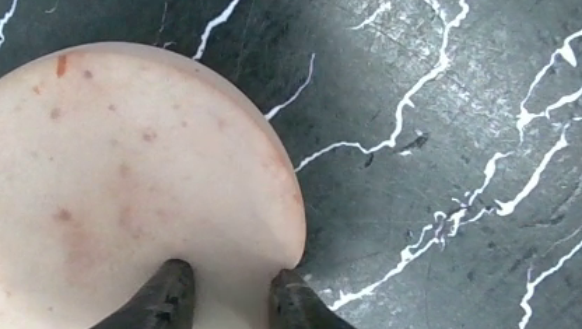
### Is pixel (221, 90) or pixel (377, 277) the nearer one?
pixel (221, 90)

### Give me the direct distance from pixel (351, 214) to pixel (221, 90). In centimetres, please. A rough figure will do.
5

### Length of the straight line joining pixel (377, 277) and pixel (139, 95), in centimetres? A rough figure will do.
7

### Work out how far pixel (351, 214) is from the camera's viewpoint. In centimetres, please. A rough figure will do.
15

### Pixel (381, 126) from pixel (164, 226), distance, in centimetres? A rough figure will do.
5

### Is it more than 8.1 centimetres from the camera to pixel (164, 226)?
yes

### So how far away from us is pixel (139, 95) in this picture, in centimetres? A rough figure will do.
12

